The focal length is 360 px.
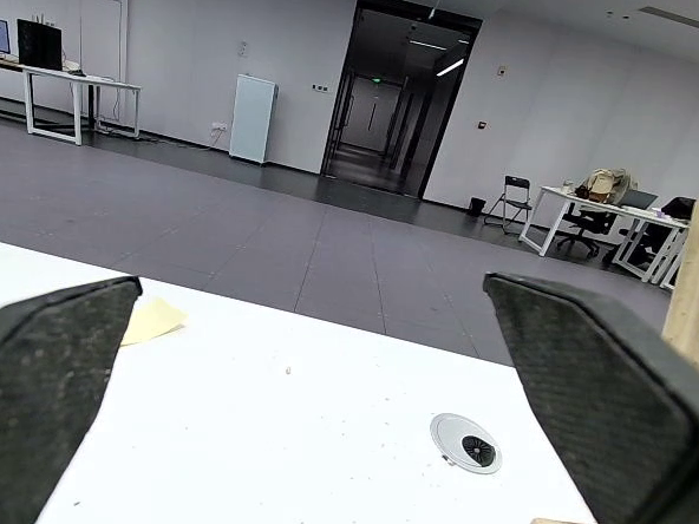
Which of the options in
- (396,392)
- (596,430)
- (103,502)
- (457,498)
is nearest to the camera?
(596,430)

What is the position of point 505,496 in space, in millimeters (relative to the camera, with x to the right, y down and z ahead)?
(121, 182, 277)

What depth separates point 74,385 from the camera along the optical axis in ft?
0.23

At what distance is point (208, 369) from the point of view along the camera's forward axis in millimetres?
320

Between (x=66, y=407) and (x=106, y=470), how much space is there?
0.20m

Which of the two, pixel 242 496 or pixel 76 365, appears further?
pixel 242 496

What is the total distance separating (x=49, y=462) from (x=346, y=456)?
244 millimetres

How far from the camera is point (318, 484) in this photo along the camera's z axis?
9.66 inches

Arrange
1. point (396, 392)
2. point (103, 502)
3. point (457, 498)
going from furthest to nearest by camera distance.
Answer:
point (396, 392) → point (457, 498) → point (103, 502)

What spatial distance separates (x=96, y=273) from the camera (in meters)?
0.42

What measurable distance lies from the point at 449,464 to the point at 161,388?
0.24 m

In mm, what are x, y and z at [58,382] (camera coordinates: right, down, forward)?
(-56, 23, 66)

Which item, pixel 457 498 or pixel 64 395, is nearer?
pixel 64 395

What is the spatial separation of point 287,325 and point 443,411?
0.634ft

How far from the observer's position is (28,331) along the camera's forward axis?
0.06 metres

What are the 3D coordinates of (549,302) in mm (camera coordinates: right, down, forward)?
(41, 8, 75)

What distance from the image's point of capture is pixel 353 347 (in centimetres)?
41.1

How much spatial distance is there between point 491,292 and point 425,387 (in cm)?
31.0

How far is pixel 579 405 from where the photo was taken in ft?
0.22

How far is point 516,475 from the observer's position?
0.30 metres

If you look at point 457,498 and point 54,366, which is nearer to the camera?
point 54,366

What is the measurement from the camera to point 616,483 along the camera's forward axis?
61 millimetres

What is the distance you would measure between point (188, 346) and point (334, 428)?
0.16 meters
